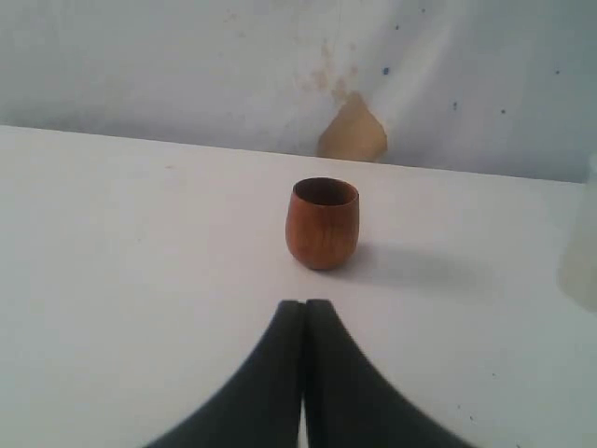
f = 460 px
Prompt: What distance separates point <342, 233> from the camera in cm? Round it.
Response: 43 cm

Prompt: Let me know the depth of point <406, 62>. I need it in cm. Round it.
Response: 68 cm

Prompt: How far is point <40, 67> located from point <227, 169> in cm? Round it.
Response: 36 cm

